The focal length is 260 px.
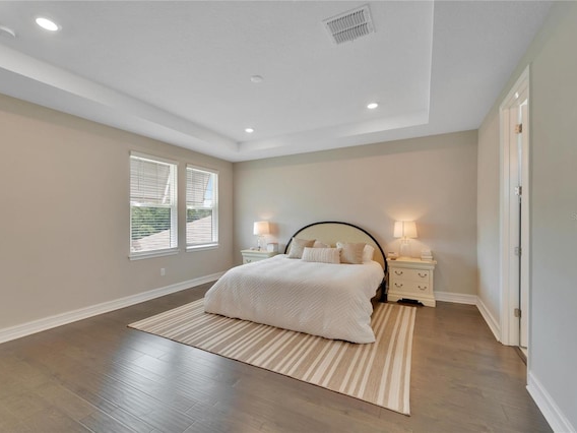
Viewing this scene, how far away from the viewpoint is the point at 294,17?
1.93 m

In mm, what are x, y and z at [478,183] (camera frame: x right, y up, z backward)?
(2672, 463, -3763)

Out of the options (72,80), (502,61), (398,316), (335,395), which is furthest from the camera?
(398,316)

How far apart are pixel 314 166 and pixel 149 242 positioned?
3169 mm

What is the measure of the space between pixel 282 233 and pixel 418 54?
12.1ft

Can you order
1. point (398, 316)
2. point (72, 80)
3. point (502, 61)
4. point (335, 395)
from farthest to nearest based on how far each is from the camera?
1. point (398, 316)
2. point (72, 80)
3. point (502, 61)
4. point (335, 395)

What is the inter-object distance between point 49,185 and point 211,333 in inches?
101

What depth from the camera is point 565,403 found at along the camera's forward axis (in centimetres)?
150

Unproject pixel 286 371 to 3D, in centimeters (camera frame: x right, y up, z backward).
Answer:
(-1, -127, -216)

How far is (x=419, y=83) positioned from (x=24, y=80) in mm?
3937

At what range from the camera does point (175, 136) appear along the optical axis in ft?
13.3

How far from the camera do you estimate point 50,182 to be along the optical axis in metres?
3.03

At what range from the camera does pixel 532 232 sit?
6.27 ft

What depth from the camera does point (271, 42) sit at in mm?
2191

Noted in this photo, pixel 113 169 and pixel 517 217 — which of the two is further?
pixel 113 169

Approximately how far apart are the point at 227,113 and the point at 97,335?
10.2 feet

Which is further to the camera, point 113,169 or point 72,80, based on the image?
point 113,169

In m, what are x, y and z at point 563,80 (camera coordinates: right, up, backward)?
(1.58, 0.78, -1.55)

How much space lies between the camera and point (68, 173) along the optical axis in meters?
3.19

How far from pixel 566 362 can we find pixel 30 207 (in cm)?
473

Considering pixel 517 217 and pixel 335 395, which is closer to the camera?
pixel 335 395

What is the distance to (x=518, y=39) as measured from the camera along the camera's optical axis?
1935mm

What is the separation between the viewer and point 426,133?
405cm
